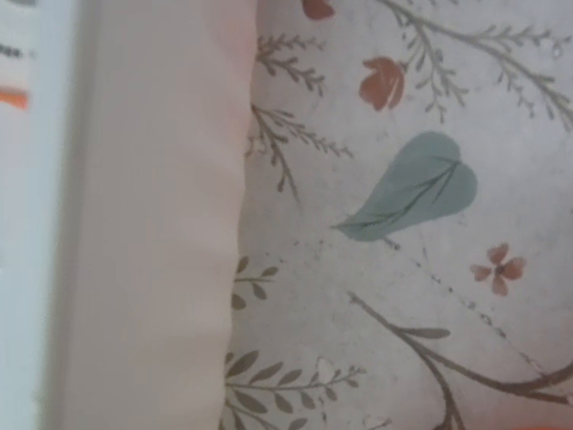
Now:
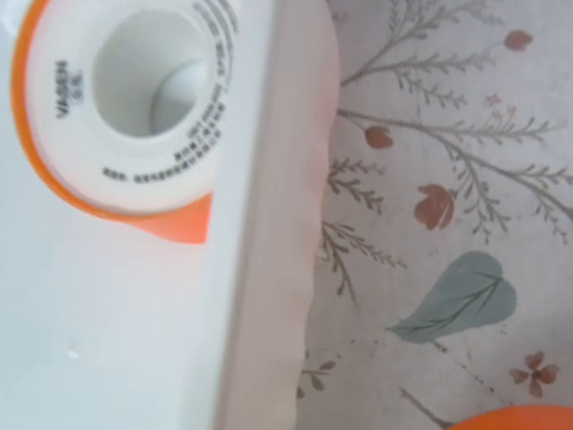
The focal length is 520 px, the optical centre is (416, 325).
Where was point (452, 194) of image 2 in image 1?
[402, 67]
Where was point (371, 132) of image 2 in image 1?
[309, 1]
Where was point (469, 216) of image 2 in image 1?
[422, 91]
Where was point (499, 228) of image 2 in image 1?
[455, 103]
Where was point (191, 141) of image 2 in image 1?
hidden
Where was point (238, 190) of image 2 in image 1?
out of view
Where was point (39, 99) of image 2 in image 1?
out of view
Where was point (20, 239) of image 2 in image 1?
out of view
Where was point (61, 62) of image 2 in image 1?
out of view
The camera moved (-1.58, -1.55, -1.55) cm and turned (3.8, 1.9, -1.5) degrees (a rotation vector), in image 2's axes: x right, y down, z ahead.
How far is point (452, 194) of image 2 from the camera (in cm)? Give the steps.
In image 1: (402, 67)
Lens distortion: small, but non-square pixels can throw off triangulation
Estimated depth ≈ 14.1 cm
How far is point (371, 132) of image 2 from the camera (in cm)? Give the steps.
In image 1: (309, 1)
Lens distortion: small, but non-square pixels can throw off triangulation
Estimated depth ≈ 14.5 cm
